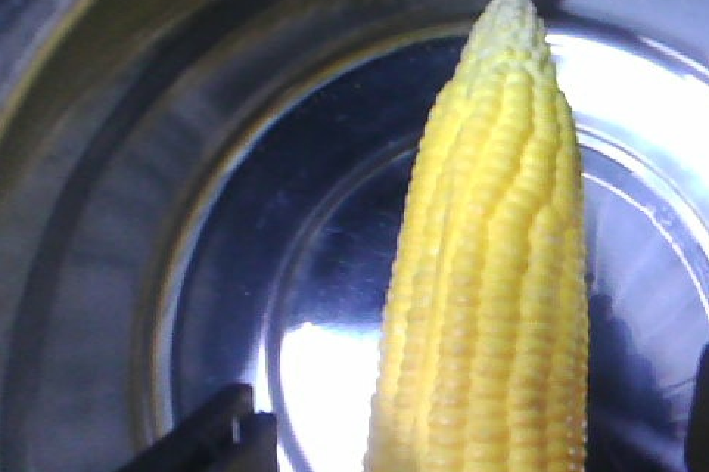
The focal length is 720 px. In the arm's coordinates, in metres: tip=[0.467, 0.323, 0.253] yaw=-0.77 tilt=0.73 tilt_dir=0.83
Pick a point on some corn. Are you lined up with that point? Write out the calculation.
Corn: pixel (484, 353)
Going straight down, the gripper lands at: (486, 446)
Error right in the picture: about 0.000 m
Error up in the picture: about 0.019 m
Picture right, in the arm's axes = (cos(yaw), sin(yaw)) = (cos(-0.77), sin(-0.77)) = (0.718, -0.696)
Picture up, in the arm's axes = (-sin(yaw), cos(yaw)) = (0.696, 0.718)
Move = error right * picture right + error up * picture up = 0.000 * (0.718, -0.696) + 0.019 * (0.696, 0.718) = (0.013, 0.014) m
New position = tip + move = (0.467, 0.323) + (0.013, 0.014) = (0.480, 0.337) m
Length of the move = sqrt(0.013^2 + 0.014^2) = 0.019 m
Lined up (within 0.02 m)? 0.019 < 0.02, so yes
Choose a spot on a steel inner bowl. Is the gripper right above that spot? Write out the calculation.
Steel inner bowl: pixel (146, 191)
Going straight down, the gripper lands at: (486, 446)
Error right in the picture: about -0.085 m
Error up in the picture: about 0.064 m
Picture right, in the arm's axes = (cos(yaw), sin(yaw)) = (cos(-0.77), sin(-0.77)) = (0.718, -0.696)
Picture up, in the arm's axes = (-sin(yaw), cos(yaw)) = (0.696, 0.718)
Move = error right * picture right + error up * picture up = -0.085 * (0.718, -0.696) + 0.064 * (0.696, 0.718) = (-0.016, 0.105) m
New position = tip + move = (0.467, 0.323) + (-0.016, 0.105) = (0.451, 0.428) m
Length of the move = sqrt((-0.016)^2 + 0.105^2) = 0.106 m
Lined up (within 0.02 m)? 0.106 >= 0.02, so no
